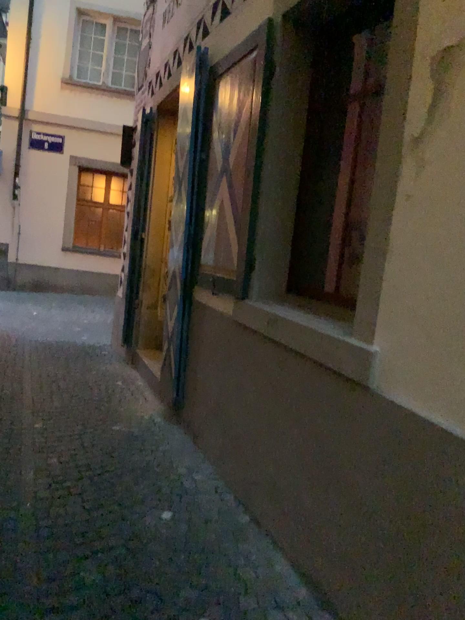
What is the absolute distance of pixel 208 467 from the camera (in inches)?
125

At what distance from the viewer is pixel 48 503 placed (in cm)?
258

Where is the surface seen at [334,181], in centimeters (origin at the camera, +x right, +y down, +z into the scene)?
(53, -63, 266)

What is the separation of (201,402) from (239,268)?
3.50 feet

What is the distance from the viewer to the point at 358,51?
238 centimetres

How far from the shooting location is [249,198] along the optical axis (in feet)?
9.58

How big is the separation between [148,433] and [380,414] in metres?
2.23

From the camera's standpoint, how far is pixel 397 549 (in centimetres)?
166

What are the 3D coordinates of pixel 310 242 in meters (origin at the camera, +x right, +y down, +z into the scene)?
(0.45, -0.35, 2.98)

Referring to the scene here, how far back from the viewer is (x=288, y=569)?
2.19 meters

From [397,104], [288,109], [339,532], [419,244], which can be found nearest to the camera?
[419,244]

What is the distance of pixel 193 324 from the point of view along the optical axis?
3715 mm

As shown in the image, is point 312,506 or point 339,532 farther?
point 312,506

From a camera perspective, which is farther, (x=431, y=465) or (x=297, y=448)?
(x=297, y=448)

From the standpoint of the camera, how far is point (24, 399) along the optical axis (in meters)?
4.13

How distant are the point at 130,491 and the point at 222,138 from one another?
7.19 ft

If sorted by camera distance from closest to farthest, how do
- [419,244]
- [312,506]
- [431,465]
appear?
[431,465] → [419,244] → [312,506]

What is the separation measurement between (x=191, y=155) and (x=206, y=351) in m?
1.43

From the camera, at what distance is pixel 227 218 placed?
3172mm

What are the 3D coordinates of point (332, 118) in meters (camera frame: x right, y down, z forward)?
(0.54, -0.99, 2.76)

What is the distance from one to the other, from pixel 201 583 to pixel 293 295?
1502 millimetres

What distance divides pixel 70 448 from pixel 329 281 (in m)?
1.97

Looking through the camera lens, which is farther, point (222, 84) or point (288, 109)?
point (222, 84)
